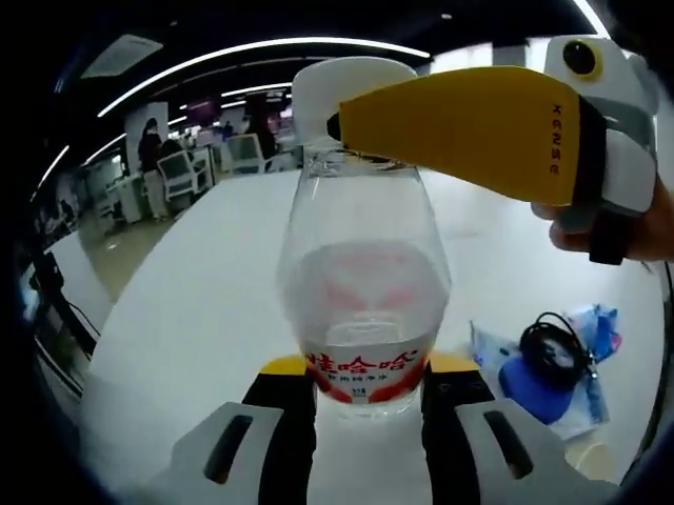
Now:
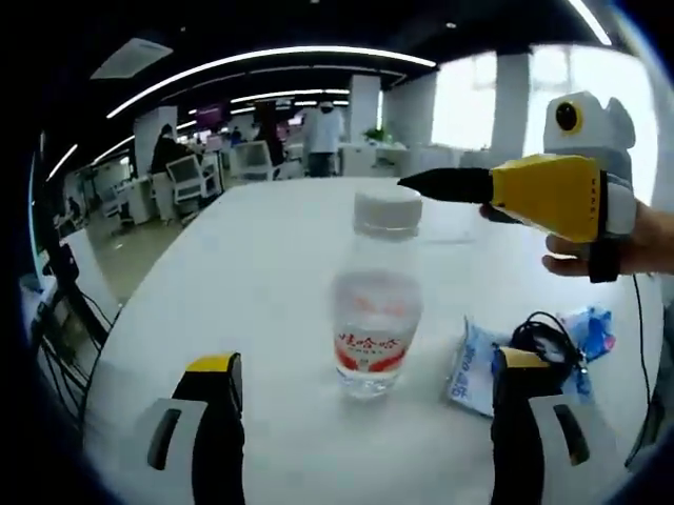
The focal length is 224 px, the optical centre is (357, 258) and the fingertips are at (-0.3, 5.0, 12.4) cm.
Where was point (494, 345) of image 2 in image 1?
[502, 351]
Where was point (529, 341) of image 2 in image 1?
[537, 344]
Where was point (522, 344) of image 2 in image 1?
[529, 348]
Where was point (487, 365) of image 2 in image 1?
[495, 374]
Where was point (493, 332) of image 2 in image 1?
[501, 338]
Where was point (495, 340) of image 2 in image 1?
[503, 345]
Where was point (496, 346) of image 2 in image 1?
[504, 352]
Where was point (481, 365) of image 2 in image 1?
[491, 375]
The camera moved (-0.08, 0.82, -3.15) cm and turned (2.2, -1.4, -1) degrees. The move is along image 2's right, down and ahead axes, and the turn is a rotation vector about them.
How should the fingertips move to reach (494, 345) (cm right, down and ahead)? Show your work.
Match in image 1: (502, 351)
Lens distortion: too large to triangulate
Depth ~ 21.3 cm
Right of the camera ~ 16.1 cm
Down from the camera ~ 10.2 cm
From the fingertips = (right, down, depth) - fingertips = (16.1, 10.2, 21.3) - (-0.3, 5.0, 12.4) = (16.4, 5.2, 8.9) cm
Is that point where the fingertips would close? no
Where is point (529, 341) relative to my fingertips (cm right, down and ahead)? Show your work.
Match in image 1: (537, 344)
Lens distortion: too large to triangulate
Depth ~ 19.6 cm
Right of the camera ~ 20.6 cm
Down from the camera ~ 9.9 cm
From the fingertips = (right, down, depth) - fingertips = (20.6, 9.9, 19.6) - (-0.3, 5.0, 12.4) = (20.9, 4.9, 7.2) cm
Is that point where the fingertips would close? no
